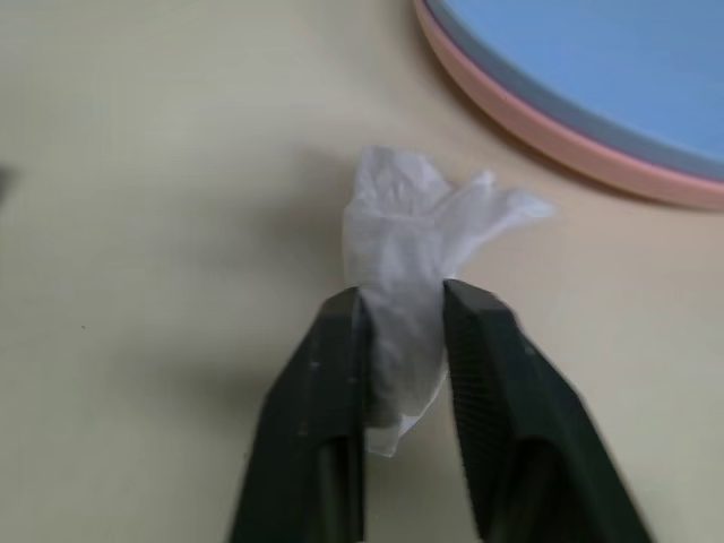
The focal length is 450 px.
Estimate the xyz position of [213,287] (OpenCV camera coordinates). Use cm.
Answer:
(-4.4, 0.5, 13.7)

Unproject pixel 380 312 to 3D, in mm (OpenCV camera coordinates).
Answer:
(5, 8, 88)

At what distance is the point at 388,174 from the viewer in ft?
0.353

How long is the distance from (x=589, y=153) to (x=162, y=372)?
0.467 feet

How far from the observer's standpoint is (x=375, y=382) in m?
0.085

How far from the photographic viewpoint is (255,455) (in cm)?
5.9

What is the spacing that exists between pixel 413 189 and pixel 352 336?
0.160 feet

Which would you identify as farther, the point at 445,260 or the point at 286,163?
the point at 286,163

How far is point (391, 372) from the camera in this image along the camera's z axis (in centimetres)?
8.6

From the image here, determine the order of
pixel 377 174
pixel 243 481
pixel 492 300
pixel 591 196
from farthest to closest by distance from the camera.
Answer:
pixel 591 196 > pixel 377 174 > pixel 492 300 > pixel 243 481

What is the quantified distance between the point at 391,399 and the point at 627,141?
0.114m

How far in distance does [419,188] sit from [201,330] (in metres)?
0.075

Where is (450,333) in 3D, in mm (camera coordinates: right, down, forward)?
(18, 12, 83)

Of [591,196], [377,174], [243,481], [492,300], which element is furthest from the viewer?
[591,196]

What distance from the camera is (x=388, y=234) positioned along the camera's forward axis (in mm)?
97

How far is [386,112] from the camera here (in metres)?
0.173

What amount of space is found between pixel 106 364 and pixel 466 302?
0.340ft

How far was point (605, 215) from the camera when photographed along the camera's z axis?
0.478 ft

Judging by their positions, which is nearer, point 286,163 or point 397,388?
point 397,388

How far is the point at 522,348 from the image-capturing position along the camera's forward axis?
68 mm

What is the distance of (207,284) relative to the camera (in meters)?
0.138

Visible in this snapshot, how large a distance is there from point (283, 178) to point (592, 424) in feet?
0.407

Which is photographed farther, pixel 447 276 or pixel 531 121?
pixel 531 121
